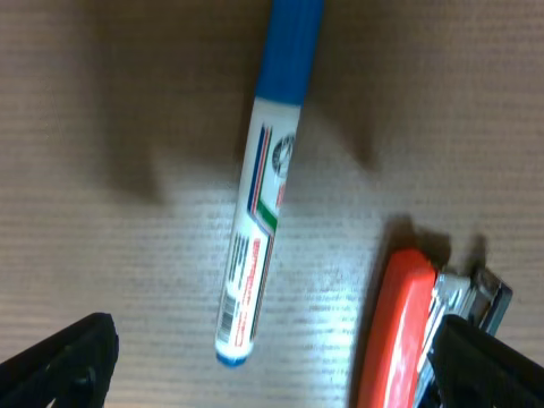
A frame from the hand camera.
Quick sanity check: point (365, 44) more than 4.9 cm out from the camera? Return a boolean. True
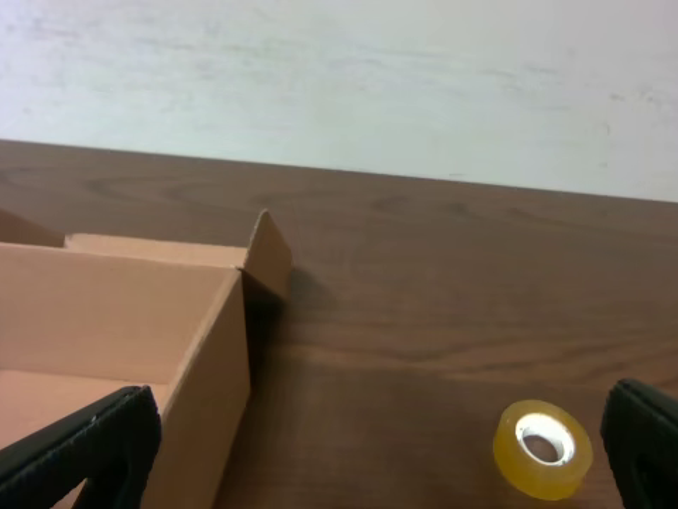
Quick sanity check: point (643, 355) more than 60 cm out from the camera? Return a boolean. False
